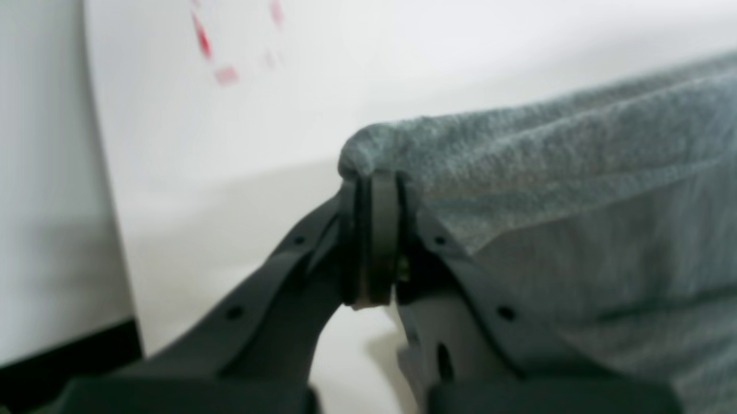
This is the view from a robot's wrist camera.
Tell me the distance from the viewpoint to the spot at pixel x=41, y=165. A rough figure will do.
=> Approximately 38 centimeters.
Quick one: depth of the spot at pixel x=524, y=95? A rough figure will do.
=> It's roughly 19 centimeters from the lens.
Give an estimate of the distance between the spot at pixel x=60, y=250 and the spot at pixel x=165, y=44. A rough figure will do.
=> My estimate is 32 centimeters.
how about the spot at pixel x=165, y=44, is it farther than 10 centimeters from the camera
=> yes
